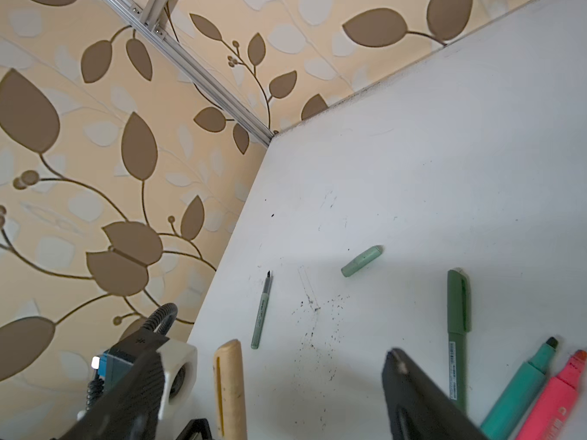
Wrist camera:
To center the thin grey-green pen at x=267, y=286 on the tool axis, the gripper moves 0.006 m left and 0.261 m down.
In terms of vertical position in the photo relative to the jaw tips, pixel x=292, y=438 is further down.
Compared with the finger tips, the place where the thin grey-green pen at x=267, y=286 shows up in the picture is higher.
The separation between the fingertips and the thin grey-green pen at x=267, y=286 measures 0.421 m.
